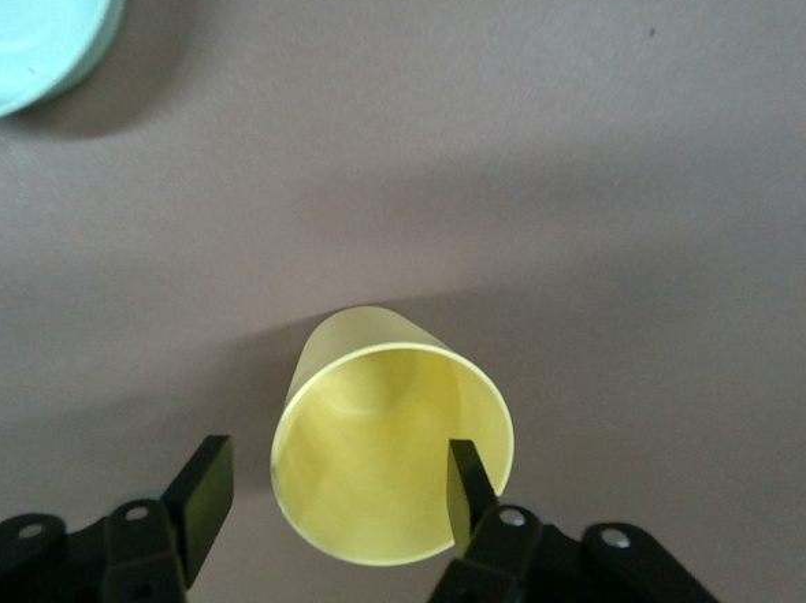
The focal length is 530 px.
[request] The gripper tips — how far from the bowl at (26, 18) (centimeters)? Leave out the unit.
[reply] 20.4
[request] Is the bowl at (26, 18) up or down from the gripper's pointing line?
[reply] up
